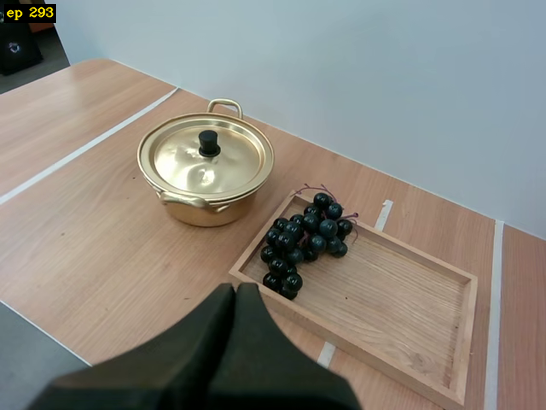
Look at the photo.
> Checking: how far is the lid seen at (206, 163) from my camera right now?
About 40.5 centimetres.
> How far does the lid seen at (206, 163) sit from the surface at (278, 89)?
About 22.1 centimetres.
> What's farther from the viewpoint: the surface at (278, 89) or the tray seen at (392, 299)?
The surface at (278, 89).
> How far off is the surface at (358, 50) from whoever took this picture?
About 44.9 centimetres.
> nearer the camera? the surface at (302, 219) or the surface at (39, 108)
The surface at (302, 219).
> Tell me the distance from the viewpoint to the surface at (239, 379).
About 5.4 centimetres.
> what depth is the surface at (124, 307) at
About 35.2 centimetres.
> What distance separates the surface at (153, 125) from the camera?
About 56.7 centimetres.
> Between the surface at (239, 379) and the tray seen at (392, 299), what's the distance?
About 37.1 centimetres.
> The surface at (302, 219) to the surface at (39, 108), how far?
About 50.3 centimetres.
